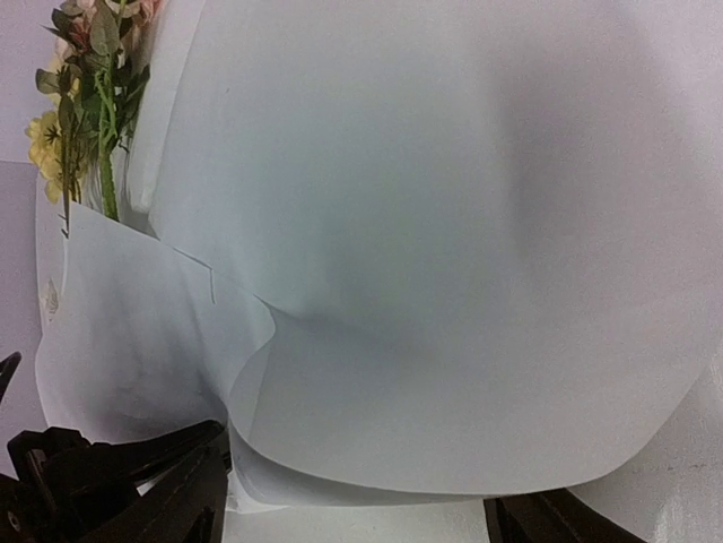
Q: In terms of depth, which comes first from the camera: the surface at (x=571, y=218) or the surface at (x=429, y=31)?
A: The surface at (x=571, y=218).
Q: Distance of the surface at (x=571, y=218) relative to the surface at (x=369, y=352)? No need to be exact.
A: Around 70 mm.
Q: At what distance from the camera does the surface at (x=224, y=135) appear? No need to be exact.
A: Around 167 mm.
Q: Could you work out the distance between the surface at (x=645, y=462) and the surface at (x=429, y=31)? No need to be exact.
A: Around 137 mm.
